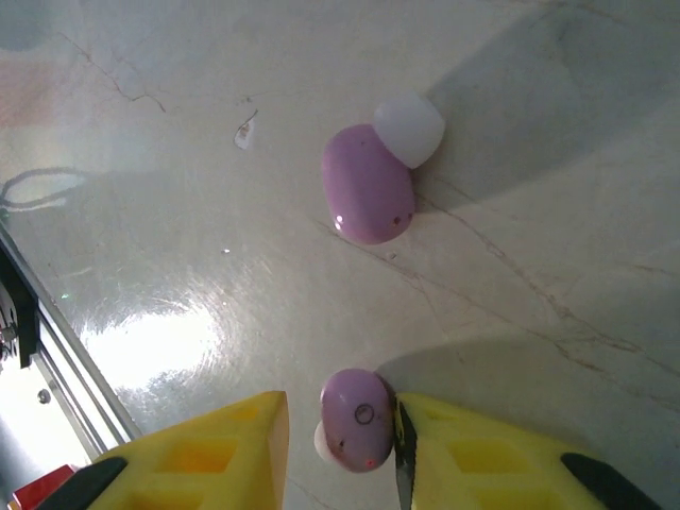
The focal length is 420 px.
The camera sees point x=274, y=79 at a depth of 3.7 in.
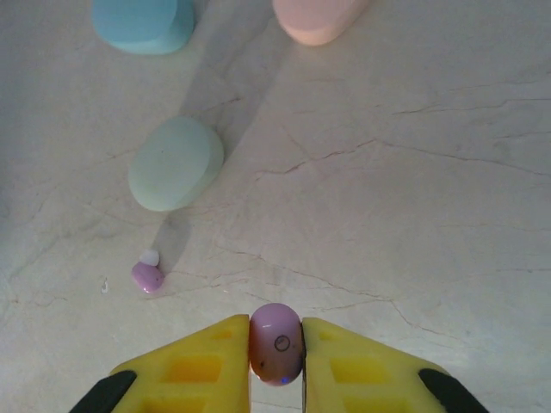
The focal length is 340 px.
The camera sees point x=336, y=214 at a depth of 7.4 in.
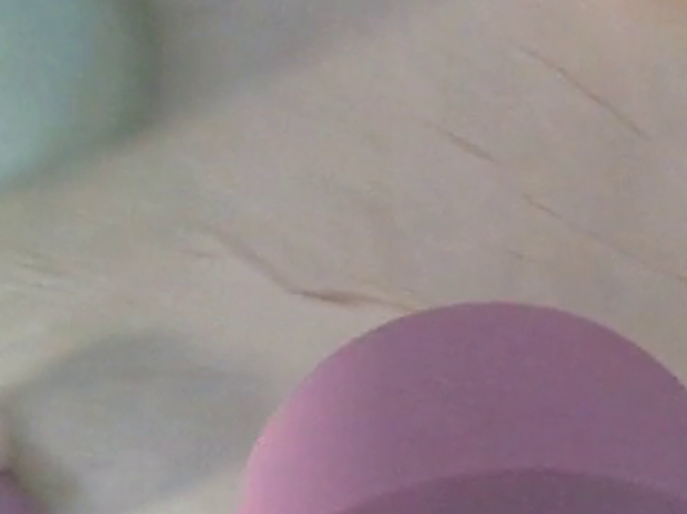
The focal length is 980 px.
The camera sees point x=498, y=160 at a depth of 5.9 in.
